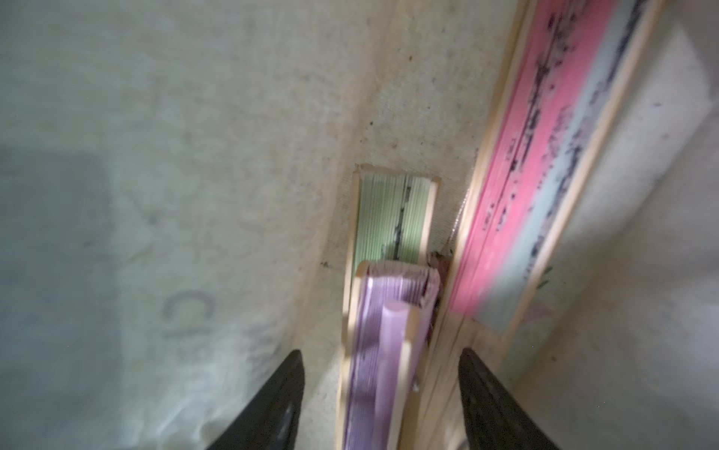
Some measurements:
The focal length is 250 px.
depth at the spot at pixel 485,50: 0.091 m
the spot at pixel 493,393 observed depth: 0.071 m
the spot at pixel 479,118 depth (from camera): 0.095 m
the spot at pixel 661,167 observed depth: 0.093 m
